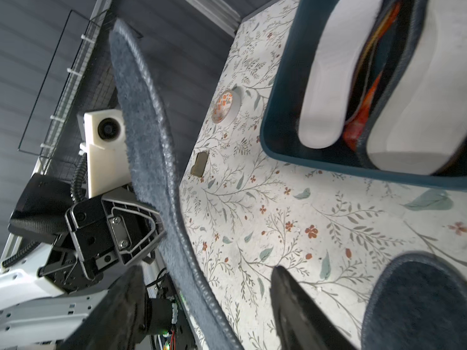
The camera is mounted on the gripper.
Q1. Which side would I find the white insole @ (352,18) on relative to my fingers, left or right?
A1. right

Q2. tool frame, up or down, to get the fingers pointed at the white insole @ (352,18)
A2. up

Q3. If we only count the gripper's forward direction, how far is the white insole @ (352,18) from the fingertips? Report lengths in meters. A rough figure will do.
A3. about 0.25 meters

